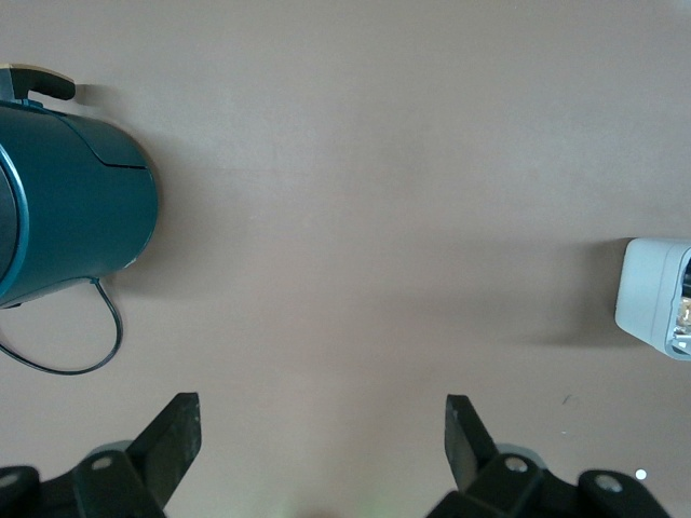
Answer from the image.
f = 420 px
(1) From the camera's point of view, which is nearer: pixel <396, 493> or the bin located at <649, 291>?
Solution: The bin located at <649, 291>.
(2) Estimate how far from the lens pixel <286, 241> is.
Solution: 0.628 metres.
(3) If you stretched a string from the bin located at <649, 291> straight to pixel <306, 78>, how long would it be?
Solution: 0.553 metres.
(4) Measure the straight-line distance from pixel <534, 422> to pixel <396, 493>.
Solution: 0.257 metres.
